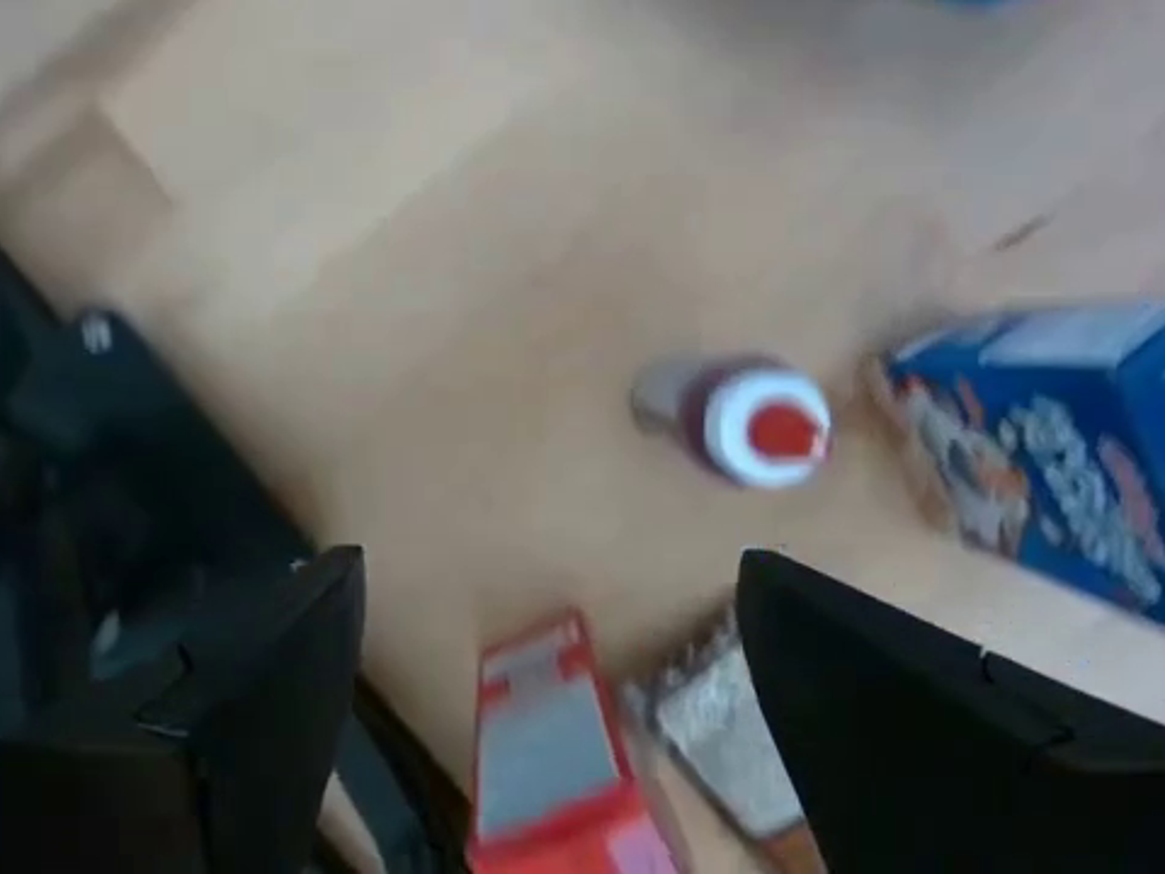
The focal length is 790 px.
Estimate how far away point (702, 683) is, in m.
0.295
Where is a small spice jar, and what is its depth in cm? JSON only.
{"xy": [741, 409], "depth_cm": 19.0}
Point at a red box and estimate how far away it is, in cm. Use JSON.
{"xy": [561, 816], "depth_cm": 18.0}
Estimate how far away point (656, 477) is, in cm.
28.8
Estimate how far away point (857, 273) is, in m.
0.278
